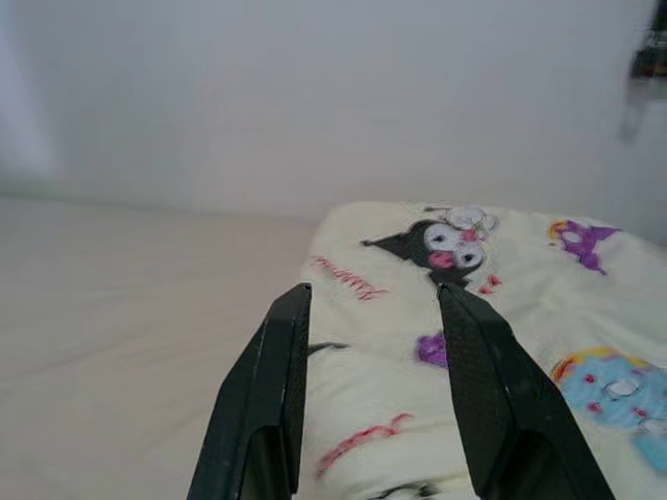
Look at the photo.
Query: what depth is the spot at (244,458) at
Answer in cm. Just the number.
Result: 6.2
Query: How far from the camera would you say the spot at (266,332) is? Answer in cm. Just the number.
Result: 8.4
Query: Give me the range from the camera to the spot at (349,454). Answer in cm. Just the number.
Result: 38.9
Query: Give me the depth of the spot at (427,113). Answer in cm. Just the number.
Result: 84.3
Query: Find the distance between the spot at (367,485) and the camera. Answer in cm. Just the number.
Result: 36.1
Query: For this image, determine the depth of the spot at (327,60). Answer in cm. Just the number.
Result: 84.2
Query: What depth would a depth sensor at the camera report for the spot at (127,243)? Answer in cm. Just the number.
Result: 94.0
